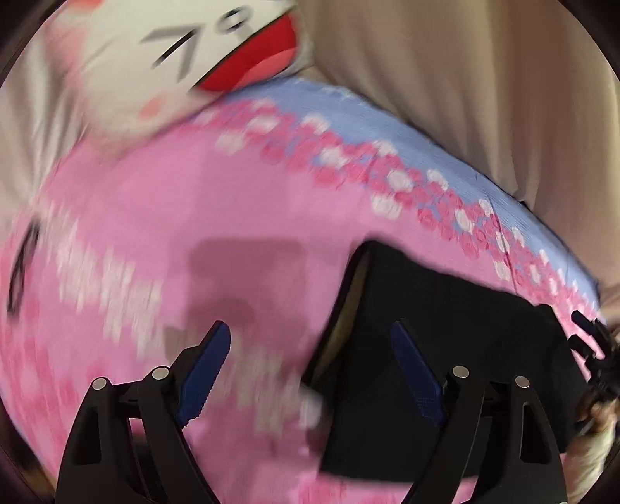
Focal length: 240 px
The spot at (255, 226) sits 0.21 m from the camera.
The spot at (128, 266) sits 0.16 m from the camera.
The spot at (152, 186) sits 0.20 m from the camera.
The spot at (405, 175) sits 0.28 m from the camera.
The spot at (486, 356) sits 0.18 m from the camera.
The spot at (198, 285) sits 0.17 m from the camera.
